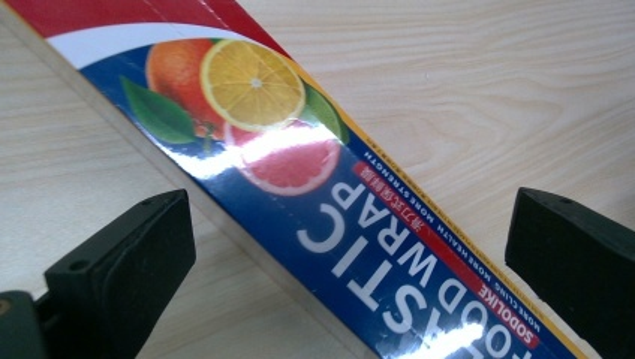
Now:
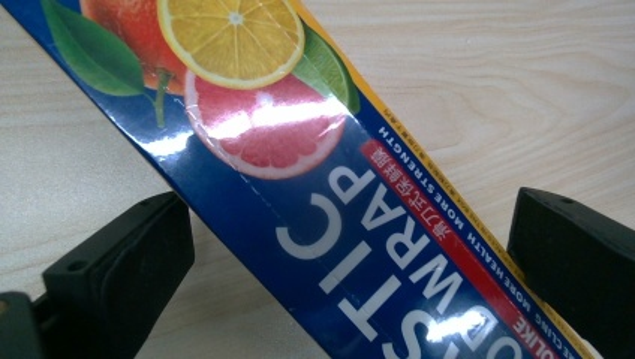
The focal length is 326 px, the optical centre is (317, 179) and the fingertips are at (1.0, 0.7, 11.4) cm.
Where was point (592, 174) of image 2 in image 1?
[541, 176]
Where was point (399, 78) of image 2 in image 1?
[374, 110]
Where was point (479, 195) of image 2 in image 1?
[451, 200]
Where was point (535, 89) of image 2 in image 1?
[486, 110]
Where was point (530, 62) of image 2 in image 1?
[480, 89]
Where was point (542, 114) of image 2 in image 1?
[494, 130]
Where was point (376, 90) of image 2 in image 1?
[358, 122]
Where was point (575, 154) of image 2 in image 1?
[526, 161]
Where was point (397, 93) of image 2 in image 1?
[374, 122]
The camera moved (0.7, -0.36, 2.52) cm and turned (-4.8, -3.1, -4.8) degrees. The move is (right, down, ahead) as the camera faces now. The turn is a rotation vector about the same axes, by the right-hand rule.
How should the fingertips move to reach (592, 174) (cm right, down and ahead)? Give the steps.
Same point in image 1: (541, 176)
Lens distortion: small
With the camera's turn undone = (541, 176) rotated by (4.8, 3.1, 4.8) degrees = (569, 168)
Disparity in x = 569 - 592 = -23 px
Pixels from centre = 569 - 317 = 252 px
Depth = (focal length * move right - pixels from centre * move ahead) / disparity = (326 * 0.7 - 252 * 2.52) / (-23) = (228.2 - 635.04) / (-23) = -406.84 / (-23) = 17.7 cm
Right of the camera ≈ 15.1 cm
Down from the camera ≈ -0.3 cm
Offset = (right, down, depth) - fingertips = (15.1, -0.3, 17.7) - (1.0, 0.7, 11.4) = (14.1, -1.0, 6.3) cm
Is that point where the fingertips would close? no
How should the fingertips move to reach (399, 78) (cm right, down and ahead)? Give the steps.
Same point in image 1: (374, 110)
Lens distortion: small
With the camera's turn undone = (374, 110) rotated by (4.8, 3.1, 4.8) degrees = (401, 86)
Disparity in y = 86 - 78 = 8 px, too small to triangulate
Estimated depth ≈ 14.6 cm
Right of the camera = (x - centre x) * depth / focal length = (399 - 317) * 14.6 / 326 = 3.7 cm
Down from the camera = (y - centre y) * depth / focal length = (78 - 179) * 14.6 / 326 = -4.5 cm
Offset = (right, down, depth) - fingertips = (3.7, -4.5, 14.6) - (1.0, 0.7, 11.4) = (2.7, -5.2, 3.2) cm
Is that point where the fingertips would close? no
